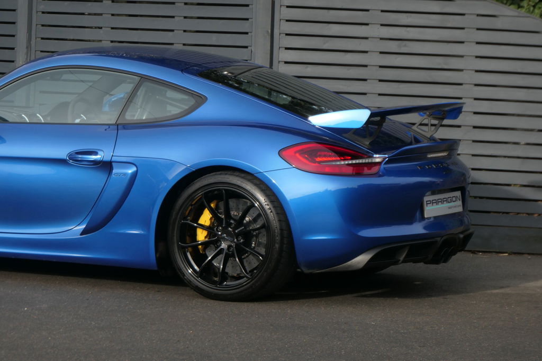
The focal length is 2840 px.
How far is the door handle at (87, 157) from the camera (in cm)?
1490.3
